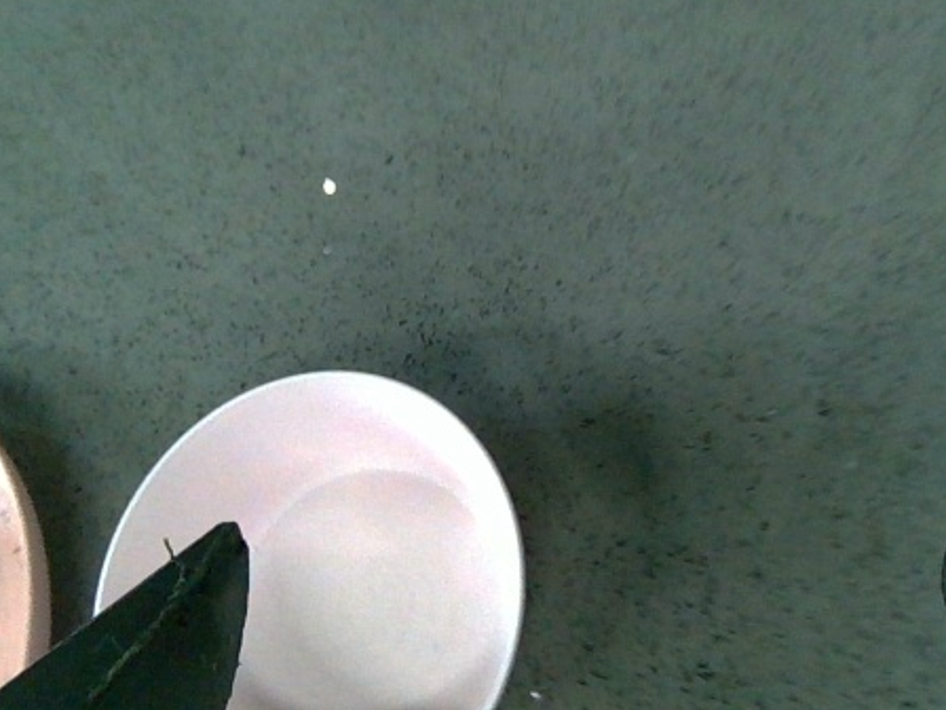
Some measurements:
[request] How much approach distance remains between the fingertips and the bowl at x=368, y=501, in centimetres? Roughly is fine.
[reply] Roughly 13 cm.
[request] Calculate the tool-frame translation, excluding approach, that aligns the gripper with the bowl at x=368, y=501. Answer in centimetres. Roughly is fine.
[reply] Left 6 cm, down 10 cm.
